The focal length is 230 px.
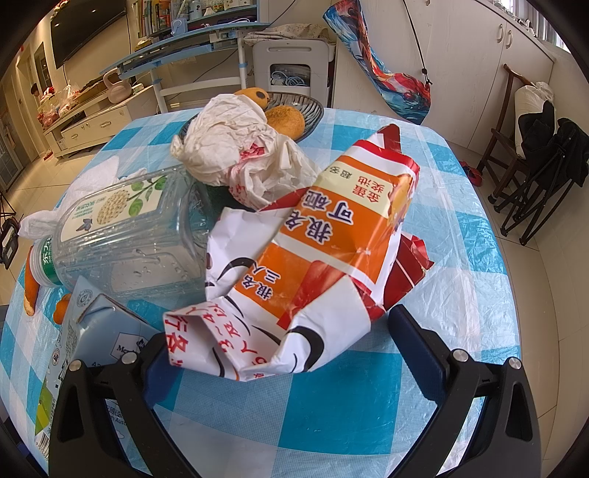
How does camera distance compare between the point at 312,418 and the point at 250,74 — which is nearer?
the point at 312,418

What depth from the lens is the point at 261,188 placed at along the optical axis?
97 millimetres

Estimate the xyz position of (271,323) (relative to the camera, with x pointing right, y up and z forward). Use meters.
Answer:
(-0.007, -0.025, 0.070)

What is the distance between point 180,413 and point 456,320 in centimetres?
15.4

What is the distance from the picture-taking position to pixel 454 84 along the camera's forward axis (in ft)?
2.022

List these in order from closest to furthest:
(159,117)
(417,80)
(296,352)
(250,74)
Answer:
(296,352) → (159,117) → (417,80) → (250,74)

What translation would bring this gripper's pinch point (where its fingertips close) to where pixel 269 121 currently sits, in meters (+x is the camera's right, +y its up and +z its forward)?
(-0.021, 0.137, 0.033)

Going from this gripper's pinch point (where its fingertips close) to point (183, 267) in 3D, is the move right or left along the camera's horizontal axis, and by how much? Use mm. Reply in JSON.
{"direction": "left", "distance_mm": 62}

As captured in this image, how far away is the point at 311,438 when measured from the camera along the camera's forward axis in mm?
74

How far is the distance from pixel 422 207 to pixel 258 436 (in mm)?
176

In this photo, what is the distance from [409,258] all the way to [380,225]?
26mm

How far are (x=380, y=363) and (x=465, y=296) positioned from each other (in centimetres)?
7.0

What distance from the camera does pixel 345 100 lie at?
0.864 m

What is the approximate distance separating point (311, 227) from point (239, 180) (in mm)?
37

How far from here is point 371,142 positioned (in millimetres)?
96

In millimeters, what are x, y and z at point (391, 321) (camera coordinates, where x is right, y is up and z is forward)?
(47, -37, 99)

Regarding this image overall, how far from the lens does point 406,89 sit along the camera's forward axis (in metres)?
0.693

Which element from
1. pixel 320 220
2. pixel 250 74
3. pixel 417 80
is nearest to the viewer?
pixel 320 220

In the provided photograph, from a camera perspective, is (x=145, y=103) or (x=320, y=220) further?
(x=145, y=103)

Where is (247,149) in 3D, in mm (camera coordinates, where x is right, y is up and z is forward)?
(-21, 43, 93)

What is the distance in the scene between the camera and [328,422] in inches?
3.10

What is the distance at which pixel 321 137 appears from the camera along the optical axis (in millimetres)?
200

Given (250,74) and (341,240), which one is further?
(250,74)

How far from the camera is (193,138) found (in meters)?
0.086

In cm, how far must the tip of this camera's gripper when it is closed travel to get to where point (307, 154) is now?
12.7

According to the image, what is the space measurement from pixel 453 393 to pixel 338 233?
6.8cm

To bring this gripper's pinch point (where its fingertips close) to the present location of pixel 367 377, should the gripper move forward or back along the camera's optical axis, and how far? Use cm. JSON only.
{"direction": "back", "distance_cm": 3.9}
